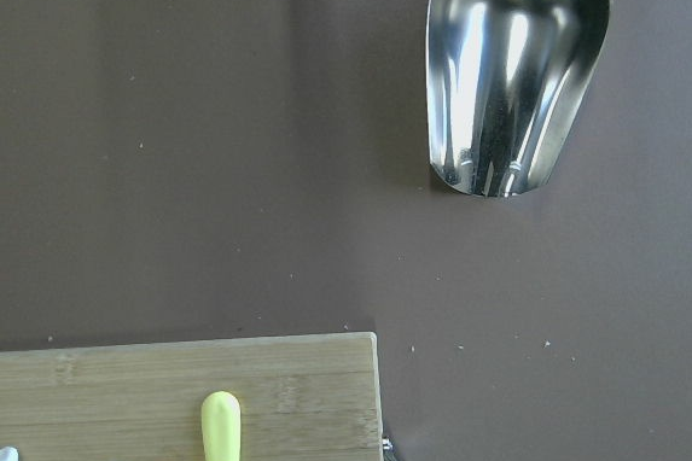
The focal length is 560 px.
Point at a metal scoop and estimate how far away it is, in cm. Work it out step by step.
Position in the image: (519, 0)
Edge pixels: (426, 65), (594, 65)
Size in the image = 594 - 426 = 168 px
True size ~ 9.1 cm
Depth = focal length * true size / size in the image = 560 * 9.1 / 168 = 30.3 cm
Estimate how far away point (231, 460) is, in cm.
32.1
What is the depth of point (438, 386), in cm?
33.7
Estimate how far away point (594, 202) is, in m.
0.33
